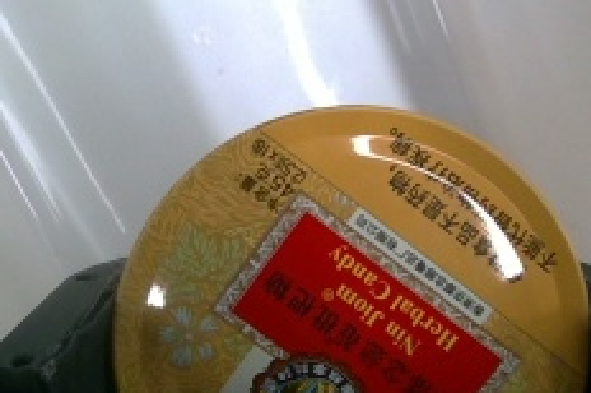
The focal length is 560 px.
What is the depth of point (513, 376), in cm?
7.8
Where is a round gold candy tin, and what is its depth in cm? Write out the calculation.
Pixel: (352, 317)
Opposite edges: (115, 336), (587, 336)
Size in the image = 587 − 115 = 472 px
Physical size ≈ 6.7 cm
Depth = focal length × physical size / size in the image = 560 × 6.7 / 472 = 7.9 cm
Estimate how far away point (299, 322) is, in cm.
7.6
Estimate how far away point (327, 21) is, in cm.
17.9
